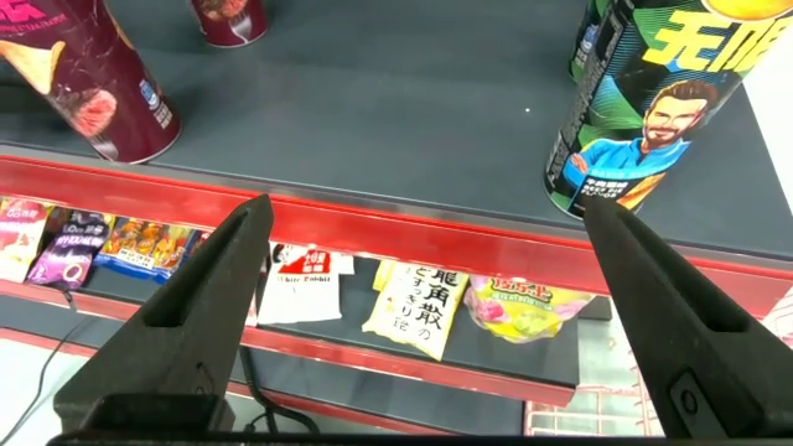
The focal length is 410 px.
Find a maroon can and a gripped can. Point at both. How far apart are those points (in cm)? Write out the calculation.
Maroon can: at (67, 48), depth ≈ 23.4 cm
Gripped can: at (678, 48), depth ≈ 15.6 cm
Offset in the image plane ≈ 29.6 cm
Depth offset = 23.4 − 15.6 = 7.8 cm
Straight-line distance = √(offset in the image plane² + depth offset²) = √(29.6² + 7.8²) = 30.6 cm
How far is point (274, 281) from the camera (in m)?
0.683
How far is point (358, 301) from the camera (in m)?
0.687
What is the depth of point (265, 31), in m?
0.407
